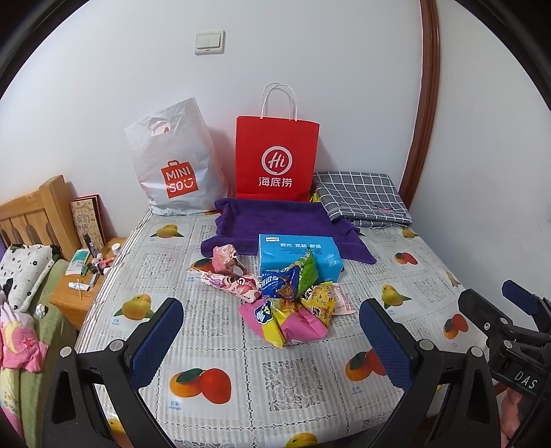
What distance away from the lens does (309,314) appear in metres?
0.307

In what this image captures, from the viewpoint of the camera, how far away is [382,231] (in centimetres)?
60.1

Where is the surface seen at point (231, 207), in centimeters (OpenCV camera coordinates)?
(-11.1, -8.8, 58.6)

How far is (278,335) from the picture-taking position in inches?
10.09

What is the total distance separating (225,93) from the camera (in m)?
0.513

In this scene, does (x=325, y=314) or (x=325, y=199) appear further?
(x=325, y=199)

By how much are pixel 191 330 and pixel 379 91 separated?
87.0 cm

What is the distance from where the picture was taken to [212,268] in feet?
1.357

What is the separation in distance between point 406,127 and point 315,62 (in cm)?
43.7

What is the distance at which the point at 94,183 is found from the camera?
59.6 cm

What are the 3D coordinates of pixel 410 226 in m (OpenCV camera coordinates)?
(0.497, -0.047, 0.639)

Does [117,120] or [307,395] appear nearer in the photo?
[307,395]

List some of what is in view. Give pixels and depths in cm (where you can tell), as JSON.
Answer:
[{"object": "blue tissue pack", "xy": [295, 255], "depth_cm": 37.9}, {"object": "white Miniso bag", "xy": [172, 161], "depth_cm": 47.9}, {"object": "purple towel", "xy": [271, 224], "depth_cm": 56.7}, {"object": "folded grey checked cloth", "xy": [362, 200], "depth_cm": 64.8}, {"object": "wooden nightstand", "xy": [68, 297]}, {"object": "red paper bag", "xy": [277, 159], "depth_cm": 55.6}]

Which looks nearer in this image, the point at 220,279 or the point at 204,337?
the point at 204,337

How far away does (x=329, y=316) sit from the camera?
0.304m

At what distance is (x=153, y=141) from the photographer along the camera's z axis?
42.5cm

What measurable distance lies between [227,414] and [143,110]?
0.782 metres

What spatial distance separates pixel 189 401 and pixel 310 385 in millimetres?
162
